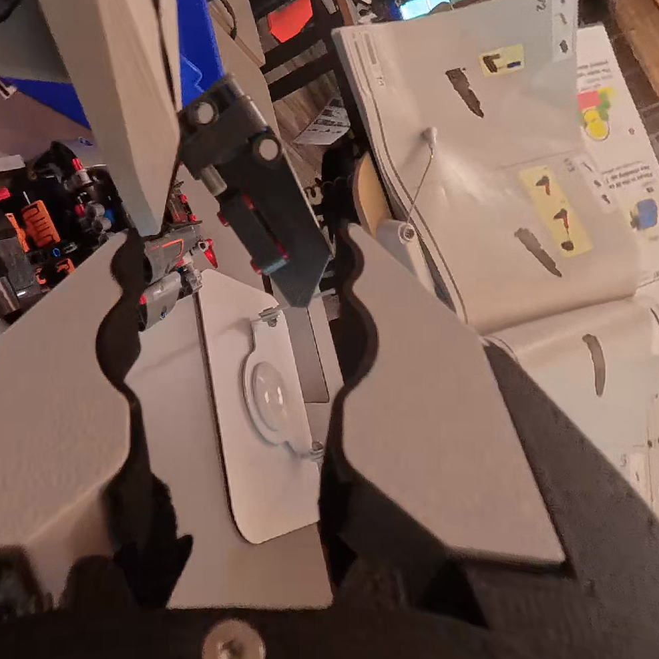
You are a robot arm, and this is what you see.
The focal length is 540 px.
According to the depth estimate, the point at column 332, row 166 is 2450 mm from the camera.
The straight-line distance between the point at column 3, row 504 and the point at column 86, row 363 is 26 mm.
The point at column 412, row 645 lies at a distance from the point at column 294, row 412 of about 493 mm.
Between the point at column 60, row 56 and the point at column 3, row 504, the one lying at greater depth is the point at column 60, row 56.
